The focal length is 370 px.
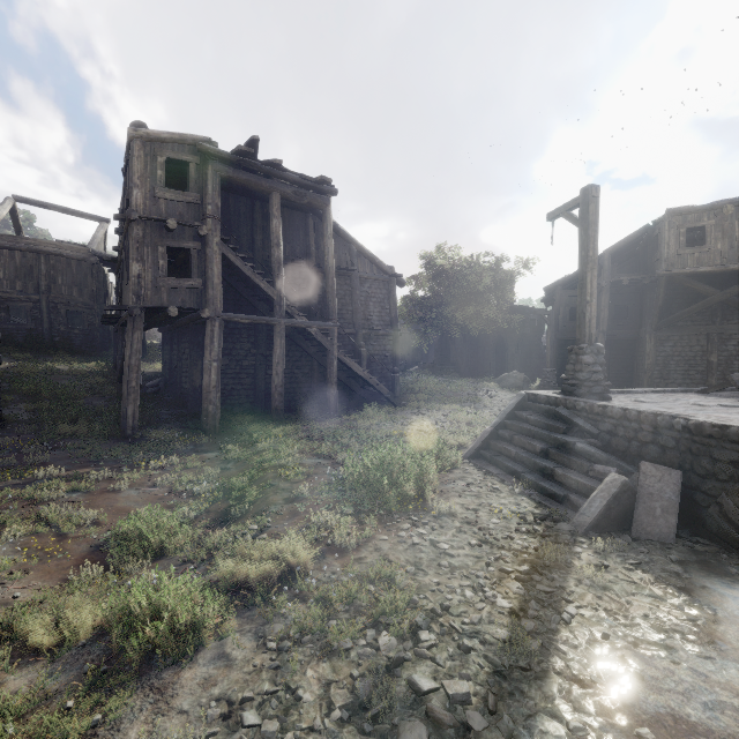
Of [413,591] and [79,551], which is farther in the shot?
[79,551]

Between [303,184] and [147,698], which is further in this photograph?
[303,184]

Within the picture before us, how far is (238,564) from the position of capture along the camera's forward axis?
423 centimetres

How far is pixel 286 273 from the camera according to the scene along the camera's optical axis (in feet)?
53.7

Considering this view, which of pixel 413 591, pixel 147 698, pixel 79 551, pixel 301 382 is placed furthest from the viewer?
pixel 301 382

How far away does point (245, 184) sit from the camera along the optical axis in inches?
517

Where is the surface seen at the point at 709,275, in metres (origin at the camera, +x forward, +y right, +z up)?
(17.88, 16.45, 4.55)

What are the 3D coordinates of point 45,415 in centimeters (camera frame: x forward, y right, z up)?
(1160, -1017, -143)

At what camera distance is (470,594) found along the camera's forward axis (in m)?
3.90

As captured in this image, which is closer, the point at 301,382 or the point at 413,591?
the point at 413,591

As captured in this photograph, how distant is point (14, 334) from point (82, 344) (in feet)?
9.72

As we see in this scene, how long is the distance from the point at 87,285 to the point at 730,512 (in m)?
27.7

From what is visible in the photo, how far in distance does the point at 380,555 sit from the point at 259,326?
41.2 feet

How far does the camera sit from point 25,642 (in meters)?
3.24

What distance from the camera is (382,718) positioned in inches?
101

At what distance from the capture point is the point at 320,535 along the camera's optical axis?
16.7 ft

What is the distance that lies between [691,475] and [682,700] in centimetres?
361

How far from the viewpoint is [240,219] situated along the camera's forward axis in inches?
597

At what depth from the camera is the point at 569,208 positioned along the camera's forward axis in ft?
29.2

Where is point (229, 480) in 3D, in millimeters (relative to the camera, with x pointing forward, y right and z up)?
(8555, -3248, -2580)

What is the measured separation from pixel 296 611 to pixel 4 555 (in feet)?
16.3

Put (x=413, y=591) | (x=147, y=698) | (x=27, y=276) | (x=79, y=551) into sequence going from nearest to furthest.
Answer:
1. (x=147, y=698)
2. (x=413, y=591)
3. (x=79, y=551)
4. (x=27, y=276)

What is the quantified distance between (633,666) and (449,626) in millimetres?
1468
